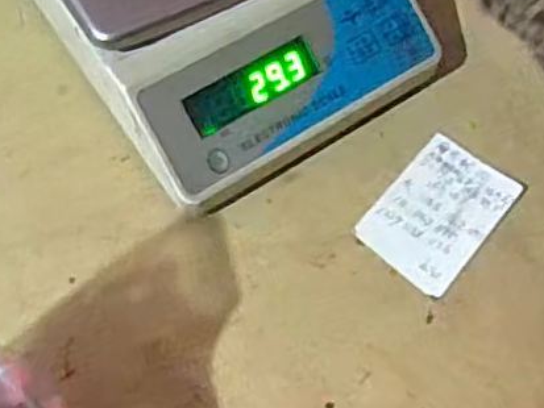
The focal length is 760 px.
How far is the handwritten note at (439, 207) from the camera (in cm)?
43.7
